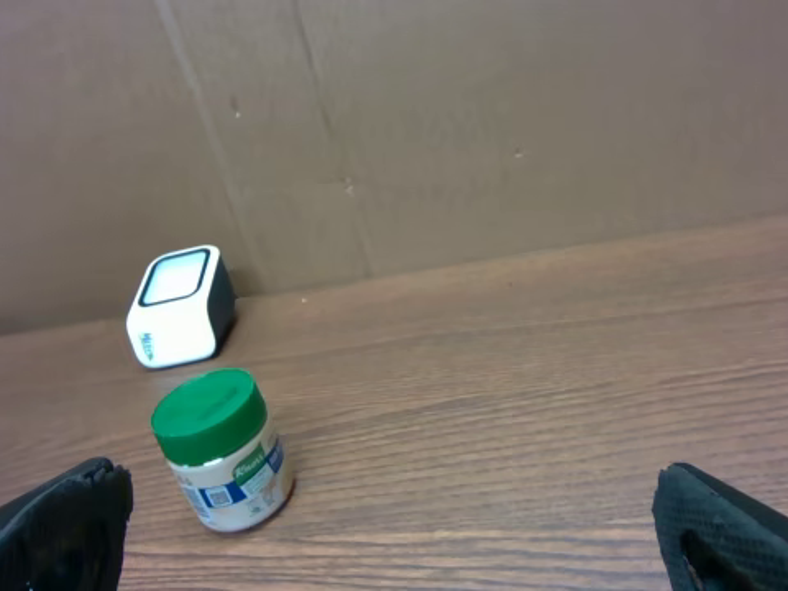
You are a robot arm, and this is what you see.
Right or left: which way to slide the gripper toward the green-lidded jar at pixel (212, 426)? left
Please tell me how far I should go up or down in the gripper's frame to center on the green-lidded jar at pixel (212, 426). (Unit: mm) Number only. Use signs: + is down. 123
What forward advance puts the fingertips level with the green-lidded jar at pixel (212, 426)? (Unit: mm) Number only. 171
